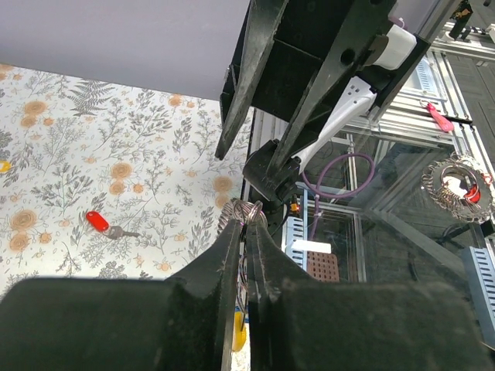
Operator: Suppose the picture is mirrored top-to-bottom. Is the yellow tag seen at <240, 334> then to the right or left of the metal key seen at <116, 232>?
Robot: Right.
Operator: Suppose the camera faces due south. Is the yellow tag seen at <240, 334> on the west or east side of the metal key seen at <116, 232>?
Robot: West.
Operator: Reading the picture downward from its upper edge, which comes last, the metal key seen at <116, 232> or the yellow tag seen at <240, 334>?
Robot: The yellow tag.
